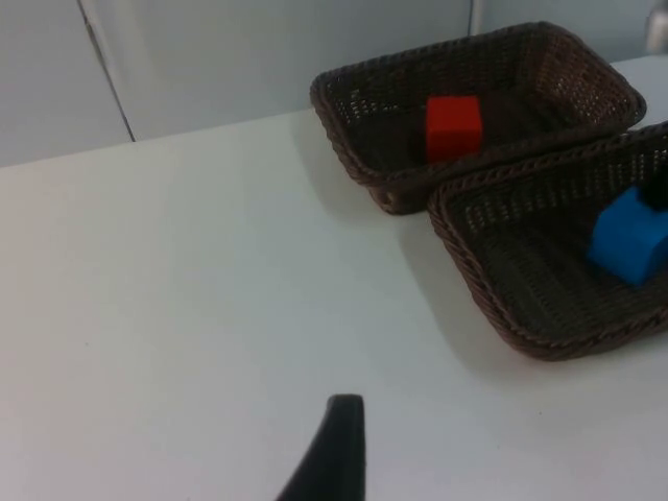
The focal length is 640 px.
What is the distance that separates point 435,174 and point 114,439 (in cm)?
33.8

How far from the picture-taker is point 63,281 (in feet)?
1.967

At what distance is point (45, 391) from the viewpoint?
0.520 m

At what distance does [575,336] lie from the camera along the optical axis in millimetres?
446

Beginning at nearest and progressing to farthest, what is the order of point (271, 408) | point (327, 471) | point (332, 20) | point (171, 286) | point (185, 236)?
1. point (327, 471)
2. point (271, 408)
3. point (171, 286)
4. point (185, 236)
5. point (332, 20)

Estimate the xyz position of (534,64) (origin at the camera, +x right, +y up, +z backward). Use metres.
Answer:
(0.217, 0.218, -0.711)

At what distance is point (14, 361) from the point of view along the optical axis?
54.1cm

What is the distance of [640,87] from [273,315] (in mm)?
500

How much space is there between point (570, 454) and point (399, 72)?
420mm

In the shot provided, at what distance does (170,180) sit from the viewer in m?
0.686

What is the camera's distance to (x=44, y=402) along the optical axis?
513mm

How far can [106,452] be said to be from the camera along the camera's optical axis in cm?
48.0

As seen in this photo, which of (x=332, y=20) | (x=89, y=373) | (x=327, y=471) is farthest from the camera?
(x=332, y=20)

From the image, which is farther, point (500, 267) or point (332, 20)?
point (332, 20)

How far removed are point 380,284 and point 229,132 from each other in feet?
0.942

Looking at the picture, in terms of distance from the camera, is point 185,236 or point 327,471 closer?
point 327,471

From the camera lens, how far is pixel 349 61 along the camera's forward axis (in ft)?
2.370

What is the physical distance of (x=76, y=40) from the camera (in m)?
0.639

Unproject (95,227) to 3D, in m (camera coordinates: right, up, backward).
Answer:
(-0.243, 0.035, -0.646)

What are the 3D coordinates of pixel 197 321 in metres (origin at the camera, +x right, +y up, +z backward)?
(-0.122, -0.052, -0.556)

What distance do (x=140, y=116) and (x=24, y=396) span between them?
1.098 feet

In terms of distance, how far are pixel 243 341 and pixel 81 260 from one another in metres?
0.194

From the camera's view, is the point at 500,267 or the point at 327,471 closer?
the point at 327,471
